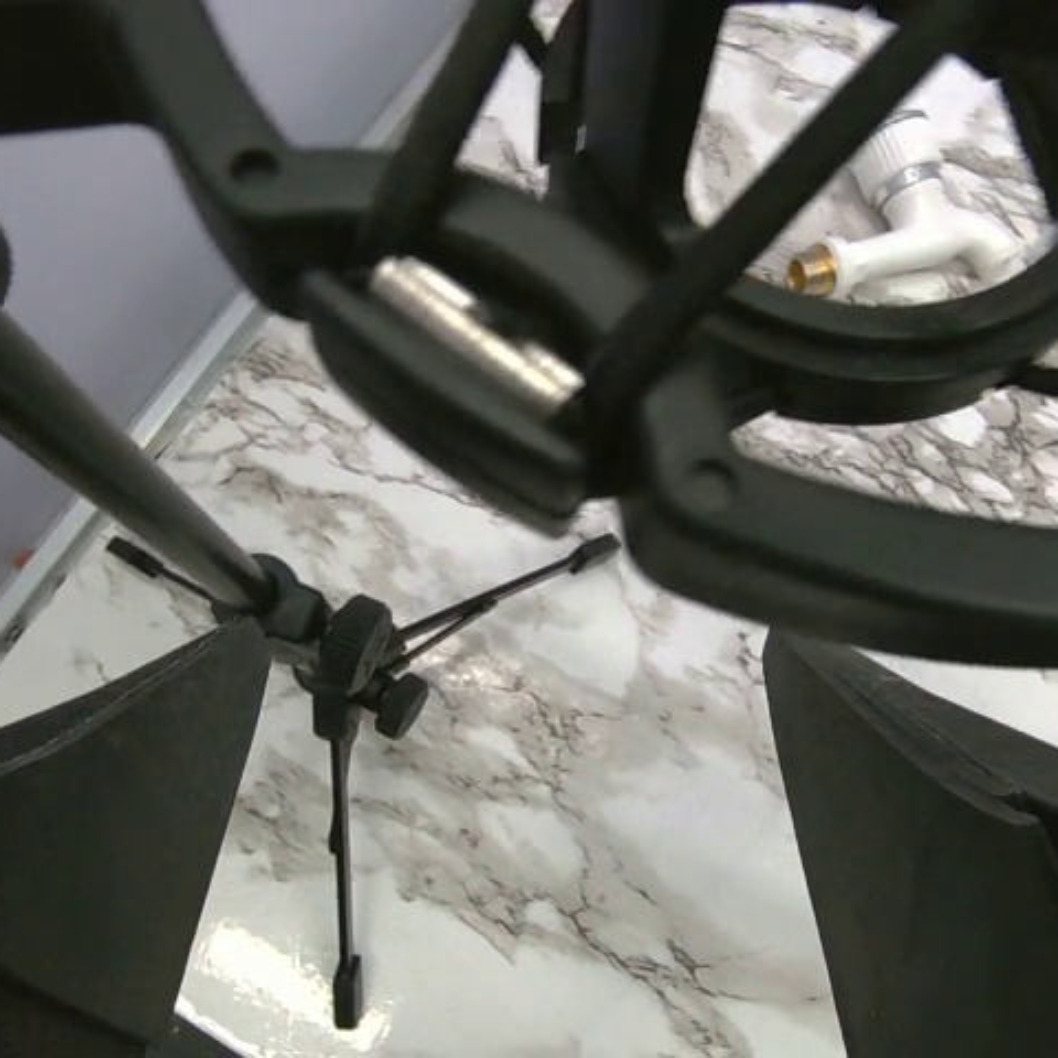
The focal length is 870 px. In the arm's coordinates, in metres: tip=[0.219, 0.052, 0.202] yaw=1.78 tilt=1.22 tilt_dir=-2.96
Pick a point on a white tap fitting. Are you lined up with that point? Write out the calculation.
White tap fitting: at (895, 170)
Going straight down, the gripper lands at: (520, 648)
Gap right in the image ≈ 0.174 m
Gap up in the image ≈ 0.260 m
Image right, in the arm's axes = (cos(yaw), sin(yaw)) = (cos(1.78), sin(1.78)) = (-0.208, 0.978)
Image up, in the arm's axes = (-sin(yaw), cos(yaw)) = (-0.978, -0.208)
Move = gap right * image right + gap up * image up = 0.174 * (-0.208, 0.978) + 0.260 * (-0.978, -0.208) = (-0.290, 0.116) m
New position = tip + move = (0.219, 0.052) + (-0.290, 0.116) = (-0.071, 0.168) m
Length of the move = sqrt((-0.290)^2 + 0.116^2) = 0.312 m
Lined up (within 0.02 m)? 0.312 >= 0.02, so no
